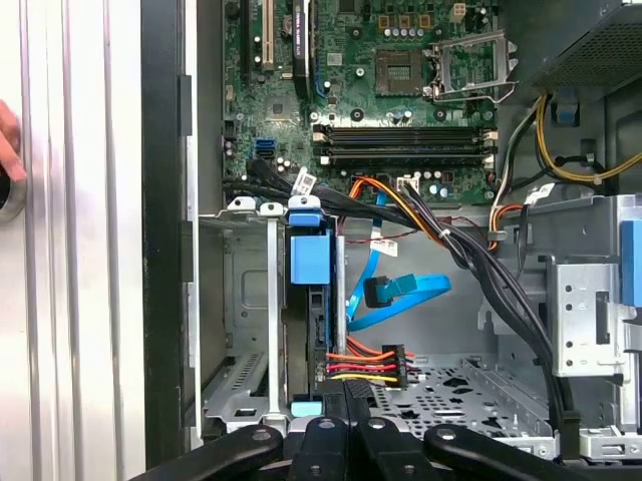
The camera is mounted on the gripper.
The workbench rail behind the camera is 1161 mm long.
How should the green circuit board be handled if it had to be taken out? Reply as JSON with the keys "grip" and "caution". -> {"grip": "hold it by its edges", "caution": "disconnect the power and cables first, and avoid touching the components"}
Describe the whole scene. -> An open computer case is seen from above, with a green circuit board at the top and metal bays below it. Bundles of black, orange and yellow wires run through the case along with a bright blue flat cable. A black gripper reaches in from the bottom edge, and part of a hand shows at the far left beside a ridged silver surface.
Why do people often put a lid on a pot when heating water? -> A lid traps heat and steam, so the water boils sooner.
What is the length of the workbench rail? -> 1161 mm
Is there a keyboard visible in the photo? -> No, there isn't.
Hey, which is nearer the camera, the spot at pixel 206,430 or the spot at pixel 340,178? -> The spot at pixel 206,430.
